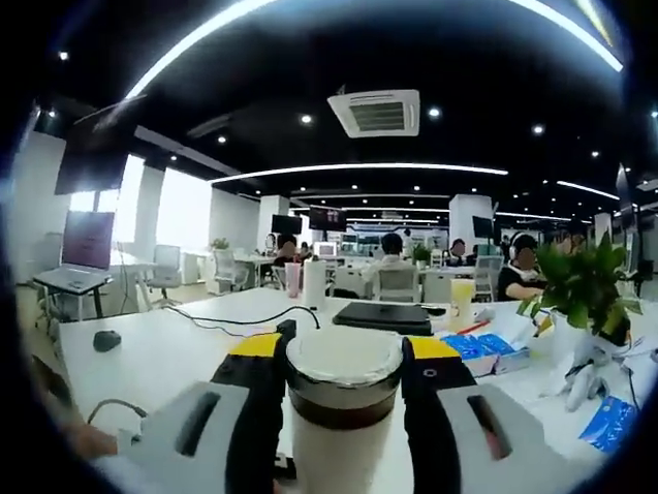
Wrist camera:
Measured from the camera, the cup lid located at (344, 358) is 0.1 metres away.
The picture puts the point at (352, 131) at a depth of 2.6 metres.
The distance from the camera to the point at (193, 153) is 3.5 metres.
